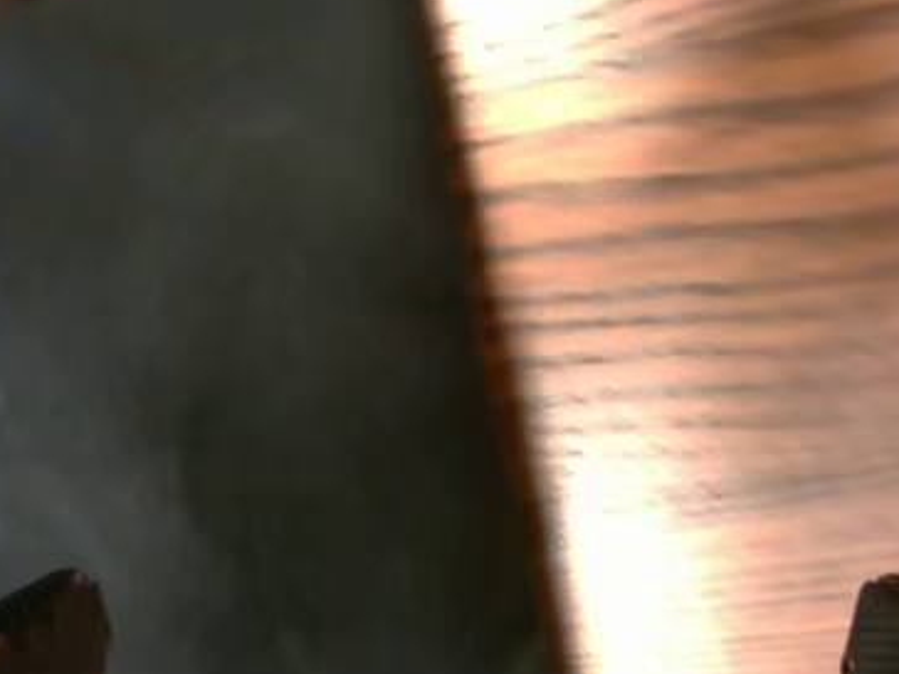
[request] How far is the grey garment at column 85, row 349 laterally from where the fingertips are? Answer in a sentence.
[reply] Lining my fingers up with the grey garment at column 85, row 349 takes a sideways move of 75 mm to the left.
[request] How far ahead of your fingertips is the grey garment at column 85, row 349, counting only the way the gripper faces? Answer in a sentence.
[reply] Along the tool axis, the grey garment at column 85, row 349 sits beyond the tool tip by 64 mm.
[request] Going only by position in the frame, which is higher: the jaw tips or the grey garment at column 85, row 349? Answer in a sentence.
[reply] In the frame, the grey garment at column 85, row 349 appears higher than the jaw tips.
